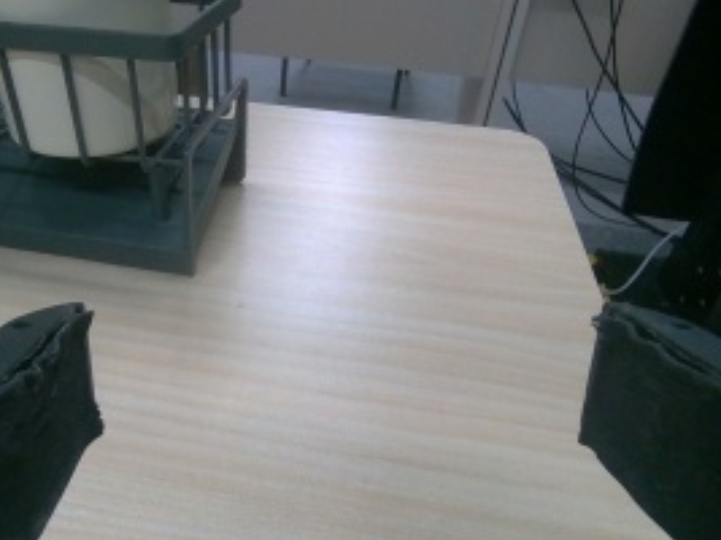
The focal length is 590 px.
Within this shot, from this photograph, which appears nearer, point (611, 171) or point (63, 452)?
point (63, 452)

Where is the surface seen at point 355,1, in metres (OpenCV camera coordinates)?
(-0.019, -0.659, 1.469)

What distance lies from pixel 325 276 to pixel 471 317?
6.7 centimetres

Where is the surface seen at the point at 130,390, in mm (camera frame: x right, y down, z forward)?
(-84, 44, 204)

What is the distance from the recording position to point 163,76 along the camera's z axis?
9.56 inches

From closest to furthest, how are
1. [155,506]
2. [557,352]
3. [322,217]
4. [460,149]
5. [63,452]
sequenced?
1. [63,452]
2. [155,506]
3. [557,352]
4. [322,217]
5. [460,149]

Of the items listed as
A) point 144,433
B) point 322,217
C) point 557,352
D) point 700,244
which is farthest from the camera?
point 700,244

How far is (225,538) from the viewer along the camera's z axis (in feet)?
0.54

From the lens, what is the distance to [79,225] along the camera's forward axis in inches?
10.12

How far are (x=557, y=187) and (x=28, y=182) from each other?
29.8 cm

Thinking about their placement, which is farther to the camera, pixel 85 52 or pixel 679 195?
pixel 679 195

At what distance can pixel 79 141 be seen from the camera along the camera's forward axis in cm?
23.4

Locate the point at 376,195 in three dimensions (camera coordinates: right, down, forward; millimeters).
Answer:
(8, -42, 343)

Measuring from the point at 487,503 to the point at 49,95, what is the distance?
22.0cm

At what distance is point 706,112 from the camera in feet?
4.09

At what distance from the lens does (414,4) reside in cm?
146.2

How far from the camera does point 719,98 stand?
1.22 m

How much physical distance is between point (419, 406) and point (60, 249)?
17.7 cm

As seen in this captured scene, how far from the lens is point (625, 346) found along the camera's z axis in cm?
9.2

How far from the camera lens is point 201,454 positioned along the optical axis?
0.19 meters

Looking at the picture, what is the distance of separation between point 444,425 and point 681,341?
0.13 meters

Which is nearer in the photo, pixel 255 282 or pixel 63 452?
pixel 63 452

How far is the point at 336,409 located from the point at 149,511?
0.07 m
